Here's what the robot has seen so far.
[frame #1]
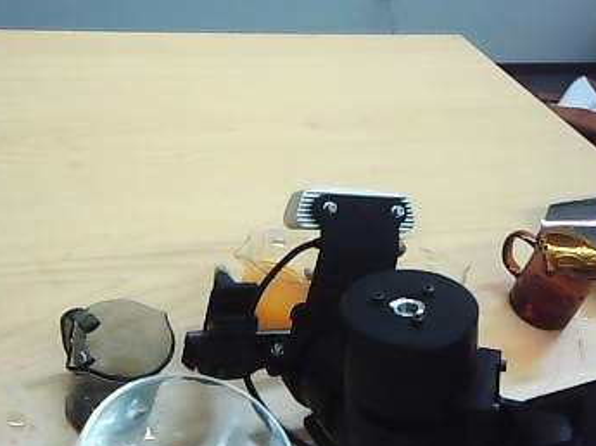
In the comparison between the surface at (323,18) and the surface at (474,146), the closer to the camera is the surface at (474,146).
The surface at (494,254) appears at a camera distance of 70 cm.
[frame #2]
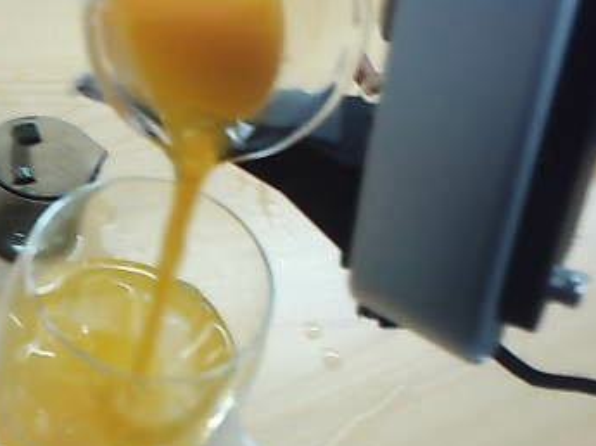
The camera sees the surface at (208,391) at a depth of 22 cm.
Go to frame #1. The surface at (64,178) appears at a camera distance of 62 cm.
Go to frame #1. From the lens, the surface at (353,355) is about 35 cm away.
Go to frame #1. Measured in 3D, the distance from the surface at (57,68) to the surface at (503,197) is 45 cm.
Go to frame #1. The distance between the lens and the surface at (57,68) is 74 cm.
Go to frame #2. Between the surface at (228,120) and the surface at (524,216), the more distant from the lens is the surface at (228,120).
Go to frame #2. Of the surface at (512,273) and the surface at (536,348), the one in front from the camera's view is the surface at (512,273).
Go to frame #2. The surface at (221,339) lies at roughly 24 cm from the camera.
